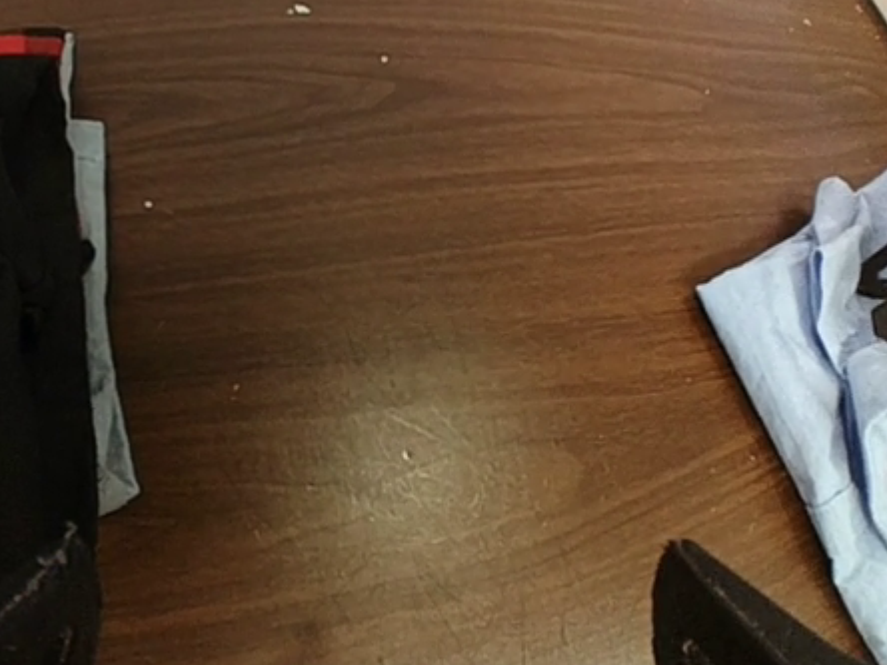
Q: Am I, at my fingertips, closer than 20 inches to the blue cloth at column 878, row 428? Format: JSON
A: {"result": true}
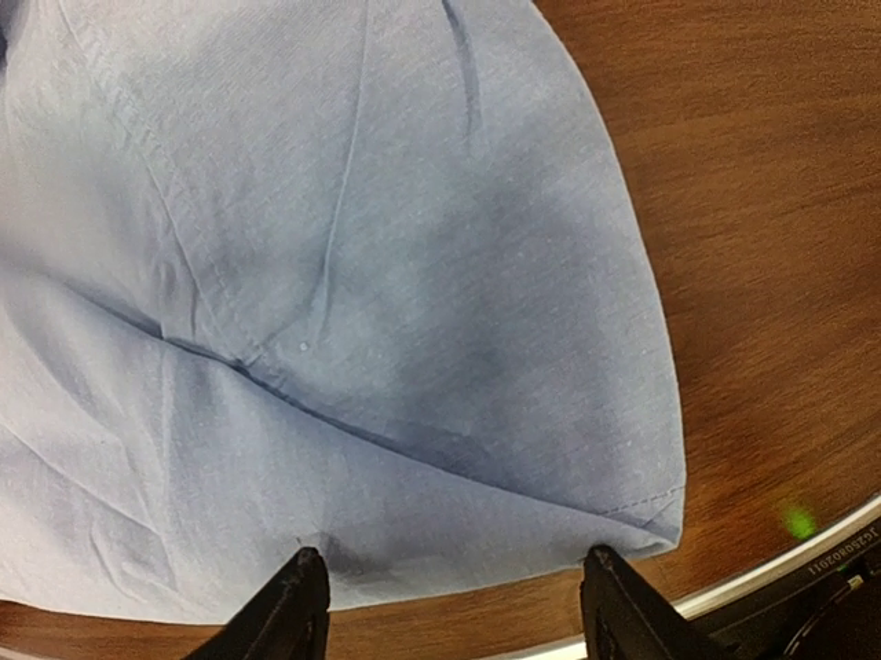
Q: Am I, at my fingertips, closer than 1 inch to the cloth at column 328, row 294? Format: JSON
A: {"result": false}
